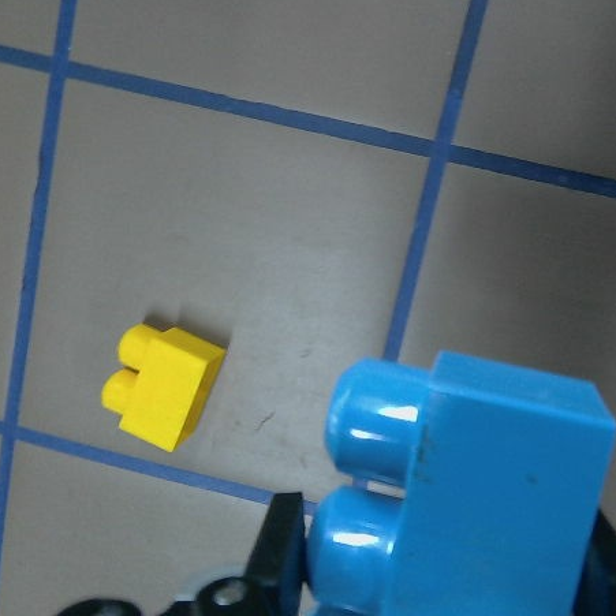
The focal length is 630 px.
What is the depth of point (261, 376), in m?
0.406
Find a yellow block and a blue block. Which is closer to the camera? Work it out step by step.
Yellow block: at (159, 394), depth ≈ 38.4 cm
Blue block: at (499, 448), depth ≈ 11.8 cm
Comparison: 11.8 < 38.4
Closer to the camera: blue block
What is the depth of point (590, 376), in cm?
38.6
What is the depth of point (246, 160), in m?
0.383
